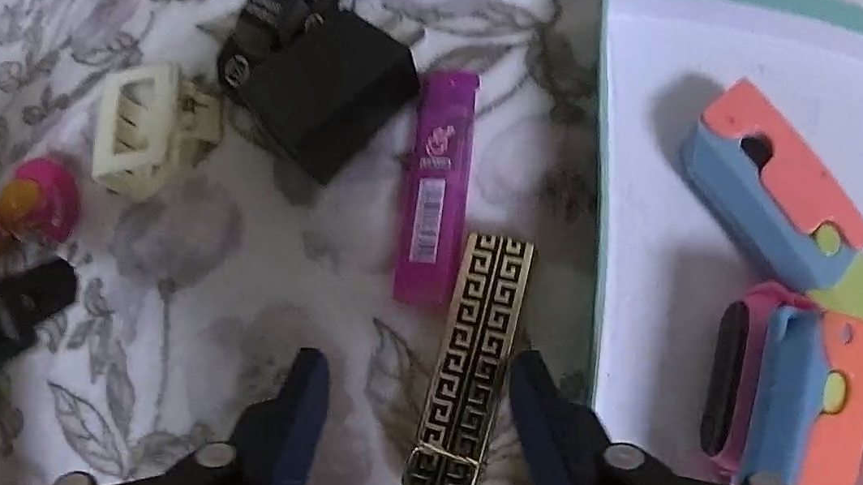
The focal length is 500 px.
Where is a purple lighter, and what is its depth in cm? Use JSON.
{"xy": [429, 249], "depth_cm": 15.2}
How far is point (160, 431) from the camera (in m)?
0.159
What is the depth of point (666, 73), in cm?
16.1
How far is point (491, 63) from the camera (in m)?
0.180
